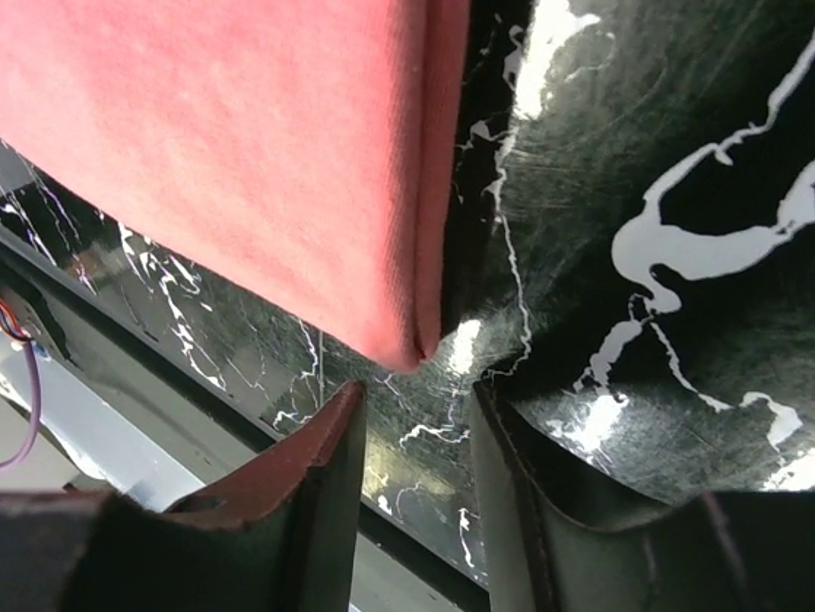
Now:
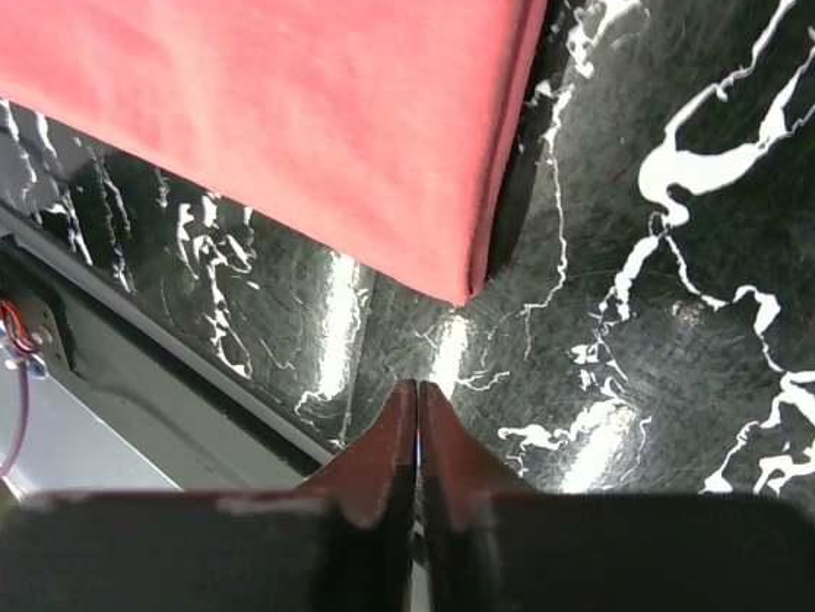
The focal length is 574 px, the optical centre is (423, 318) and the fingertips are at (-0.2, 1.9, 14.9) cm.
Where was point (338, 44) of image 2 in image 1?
[202, 75]
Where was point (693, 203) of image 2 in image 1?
[685, 290]
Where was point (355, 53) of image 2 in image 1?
[223, 88]
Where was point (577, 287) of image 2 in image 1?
[545, 361]
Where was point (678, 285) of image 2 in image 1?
[669, 378]
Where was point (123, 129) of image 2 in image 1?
[23, 150]
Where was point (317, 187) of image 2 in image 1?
[224, 241]
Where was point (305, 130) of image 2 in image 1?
[194, 177]
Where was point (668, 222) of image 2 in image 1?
[653, 308]
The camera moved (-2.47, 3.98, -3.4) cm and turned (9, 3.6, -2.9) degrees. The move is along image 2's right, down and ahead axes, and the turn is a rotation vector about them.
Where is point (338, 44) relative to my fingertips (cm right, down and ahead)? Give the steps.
Same point in image 1: (202, 75)
Lens distortion: small
Without the rotation = (202, 75) rotated by (-9, -3.6, 2.9) degrees = (183, 160)
Parallax in x = 183 − 338 = -155 px
Pixels from centre = 183 − 423 = -240 px
Depth = (focal length × move right − pixels from centre × move ahead) / parallax = (574 × (-2.47) − (-240) × (-3.4)) / (-155) = (-1417.78 − 816) / (-155) = -2233.78 / (-155) = 14.4 cm
Right of the camera = (x − centre x) × depth / focal length = (338 − 423) × 14.4 / 574 = -2.1 cm
Down from the camera = (y − centre y) × depth / focal length = (44 − 318) × 14.4 / 574 = -6.9 cm
Offset = (right, down, depth) − fingertips = (-2.1, -6.9, 14.4) − (-0.2, 1.9, 14.9) = (-1.9, -8.8, -0.5) cm
Is that point where the fingertips would close? no
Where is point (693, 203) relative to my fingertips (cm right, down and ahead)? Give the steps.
Same point in image 1: (685, 290)
Lens distortion: small
Without the rotation = (685, 290) rotated by (-9, -3.6, 2.9) degrees = (643, 392)
Parallax in y = 392 − 203 = 189 px
Pixels from centre = 392 − 318 = 74 px
Depth = (focal length × move down − pixels from centre × move ahead) / parallax = (574 × 3.98 − 74 × (-3.4)) / 189 = (2284.52 − (-251.6)) / 189 = 2536.12 / 189 = 13.4 cm
Right of the camera = (x − centre x) × depth / focal length = (693 − 423) × 13.4 / 574 = 6.3 cm
Down from the camera = (y − centre y) × depth / focal length = (203 − 318) × 13.4 / 574 = -2.7 cm
Offset = (right, down, depth) − fingertips = (6.3, -2.7, 13.4) − (-0.2, 1.9, 14.9) = (6.5, -4.6, -1.5) cm
Is that point where the fingertips would close? no
